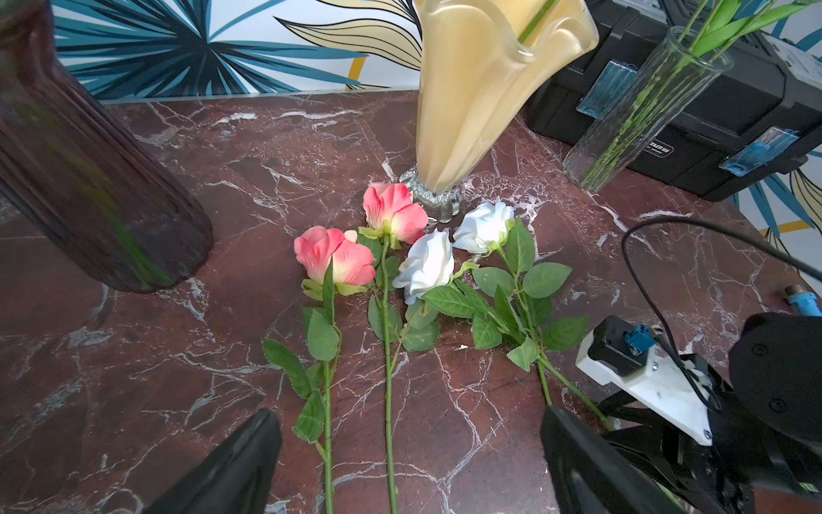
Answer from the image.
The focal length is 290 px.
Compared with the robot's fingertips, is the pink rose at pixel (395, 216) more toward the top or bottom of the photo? Top.
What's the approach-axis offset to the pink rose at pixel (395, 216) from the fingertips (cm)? 24.8cm.
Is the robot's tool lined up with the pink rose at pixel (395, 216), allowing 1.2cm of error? No.
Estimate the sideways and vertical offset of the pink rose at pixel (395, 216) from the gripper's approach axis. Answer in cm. Left: 1.7cm, down: 2.3cm.
